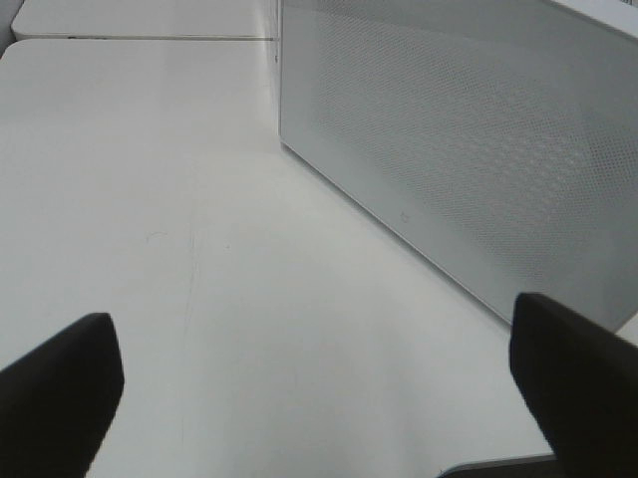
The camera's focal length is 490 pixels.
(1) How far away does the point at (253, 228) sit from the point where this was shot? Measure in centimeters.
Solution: 46.5 centimeters
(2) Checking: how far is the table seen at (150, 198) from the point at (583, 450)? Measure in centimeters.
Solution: 44.5 centimeters
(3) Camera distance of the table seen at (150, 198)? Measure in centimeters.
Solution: 48.0 centimeters
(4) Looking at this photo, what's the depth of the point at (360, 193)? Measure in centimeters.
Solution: 47.4 centimeters
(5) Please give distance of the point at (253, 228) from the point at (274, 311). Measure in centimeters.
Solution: 9.2 centimeters
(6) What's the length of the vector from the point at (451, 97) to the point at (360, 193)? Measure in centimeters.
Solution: 15.5 centimeters
